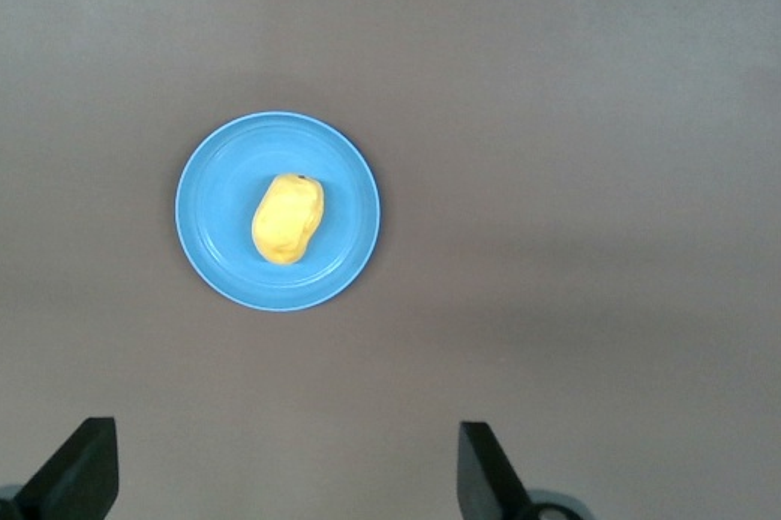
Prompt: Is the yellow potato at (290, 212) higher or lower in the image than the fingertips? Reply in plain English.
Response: The yellow potato at (290, 212) is higher in the image.

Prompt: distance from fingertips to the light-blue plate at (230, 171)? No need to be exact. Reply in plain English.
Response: Measured at the fingertips, my distance to the light-blue plate at (230, 171) is 433 mm.

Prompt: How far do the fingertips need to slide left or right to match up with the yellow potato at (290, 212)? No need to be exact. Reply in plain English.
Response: Lining my fingers up with the yellow potato at (290, 212) takes a sideways move of 24 mm to the left.

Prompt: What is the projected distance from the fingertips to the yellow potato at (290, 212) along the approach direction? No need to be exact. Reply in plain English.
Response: Projected onto the approach axis, the distance from the fingertips to the yellow potato at (290, 212) comes to 381 mm.

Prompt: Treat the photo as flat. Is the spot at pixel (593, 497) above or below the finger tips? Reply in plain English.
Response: In the photo, the spot at pixel (593, 497) is below the finger tips.

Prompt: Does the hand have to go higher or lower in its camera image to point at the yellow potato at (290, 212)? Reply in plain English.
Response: For the jaws to point directly at the yellow potato at (290, 212), the camera frame direction is up.

